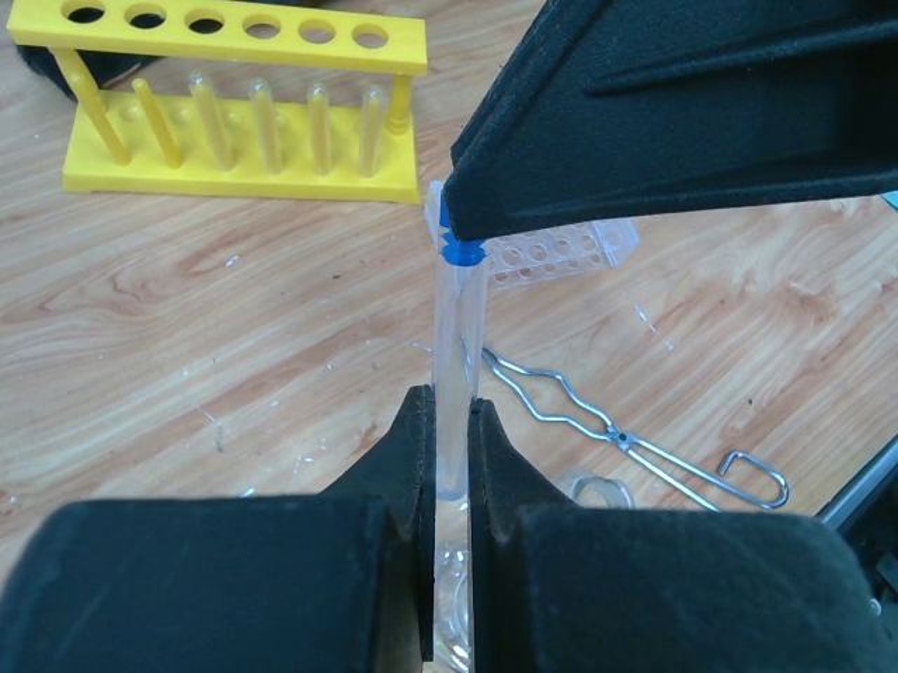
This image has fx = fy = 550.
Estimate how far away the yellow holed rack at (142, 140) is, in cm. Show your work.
Actual span ≈ 20.6 cm
Edges: (75, 92), (410, 105)
Apparent span = √((410 - 75)² + (105 - 92)²) = 335 px
Distance from the camera = focal length · actual span / apparent span = 550 · 20.6 / 335 = 33.8 cm
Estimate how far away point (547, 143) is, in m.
0.099
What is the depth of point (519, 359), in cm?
37.1
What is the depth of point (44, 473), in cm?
29.5
